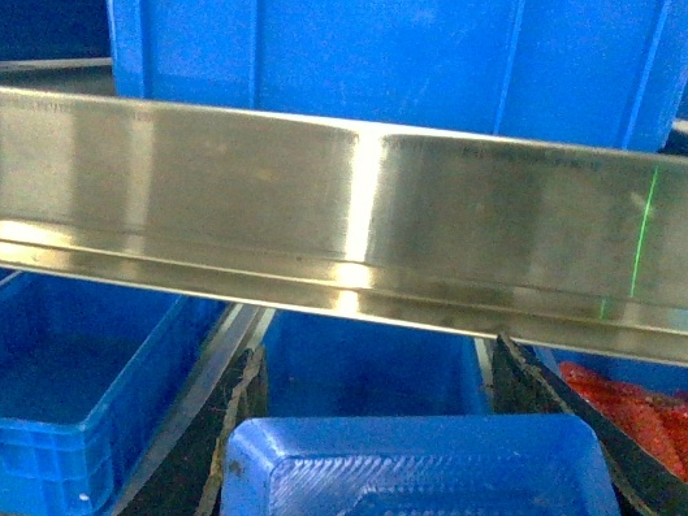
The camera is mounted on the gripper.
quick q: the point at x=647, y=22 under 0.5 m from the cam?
yes
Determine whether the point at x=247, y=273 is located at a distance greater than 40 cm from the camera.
no
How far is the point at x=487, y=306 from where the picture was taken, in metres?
0.263 m
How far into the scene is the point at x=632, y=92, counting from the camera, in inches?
9.9 in
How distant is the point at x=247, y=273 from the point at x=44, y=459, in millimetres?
455 mm
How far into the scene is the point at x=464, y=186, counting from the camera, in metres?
0.240 m
